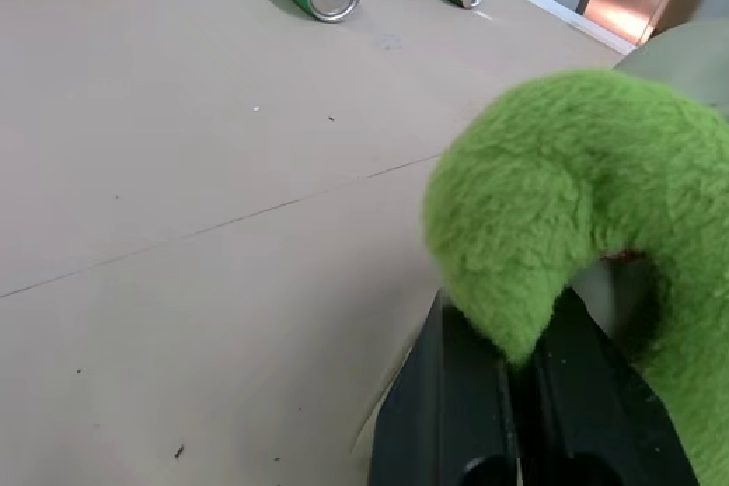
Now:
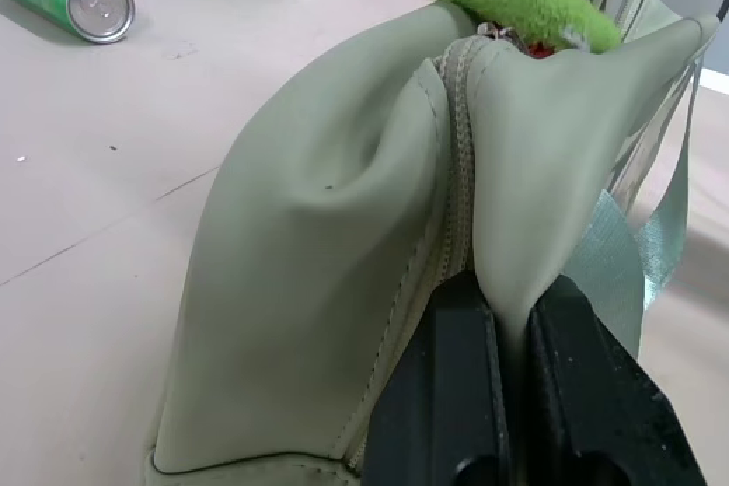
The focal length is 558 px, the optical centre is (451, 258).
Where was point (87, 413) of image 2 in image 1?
[302, 365]
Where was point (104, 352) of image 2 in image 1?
[318, 310]
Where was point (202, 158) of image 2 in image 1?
[407, 149]
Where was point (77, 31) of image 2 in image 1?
[309, 6]
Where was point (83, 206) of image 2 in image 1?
[304, 166]
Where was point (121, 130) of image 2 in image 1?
[337, 105]
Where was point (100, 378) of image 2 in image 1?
[314, 334]
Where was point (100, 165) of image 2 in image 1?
[319, 132]
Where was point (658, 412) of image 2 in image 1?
on the gripper
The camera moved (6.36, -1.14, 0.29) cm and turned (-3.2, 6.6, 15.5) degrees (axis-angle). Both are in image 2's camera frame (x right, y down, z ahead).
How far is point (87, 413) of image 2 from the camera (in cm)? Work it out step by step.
Same point in image 1: (302, 365)
Lens distortion: too large to triangulate
Depth by eye ≈ 19.5 cm
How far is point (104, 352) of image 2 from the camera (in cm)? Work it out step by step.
Same point in image 1: (318, 310)
Lens distortion: too large to triangulate
Depth by eye ≈ 21.6 cm
